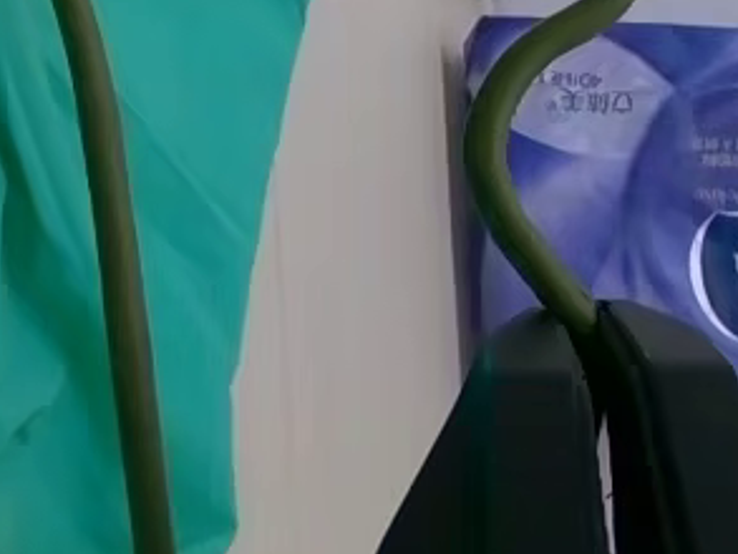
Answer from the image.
what depth is the spot at 595,152 at
Tell me briefly.

In this image, the depth of the spot at 595,152 is roughly 572 millimeters.

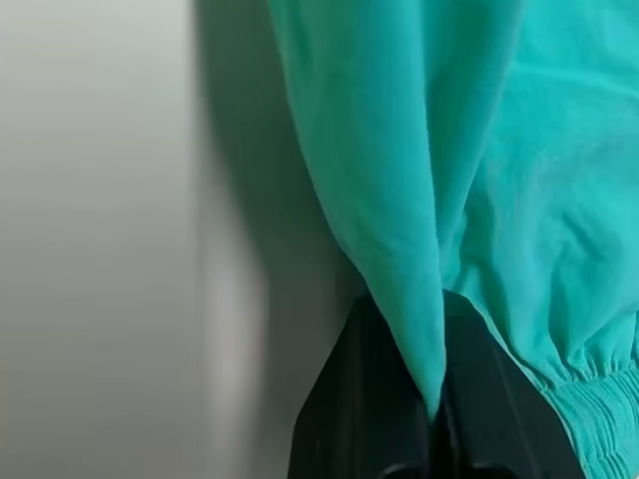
what depth is the spot at 394,379 at
Tell me briefly.

In this image, the depth of the spot at 394,379 is roughly 63 millimeters.

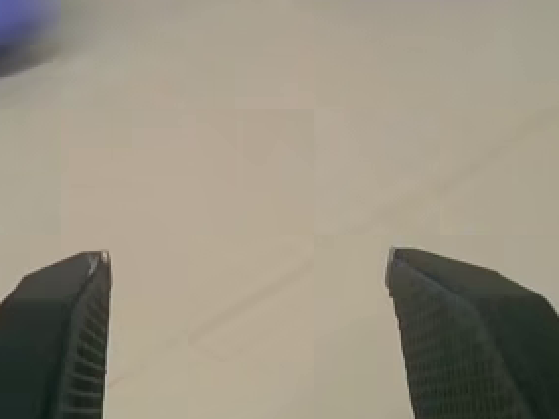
what depth is the spot at 40,352 at
Tell me briefly.

In this image, the depth of the spot at 40,352 is roughly 70 millimeters.

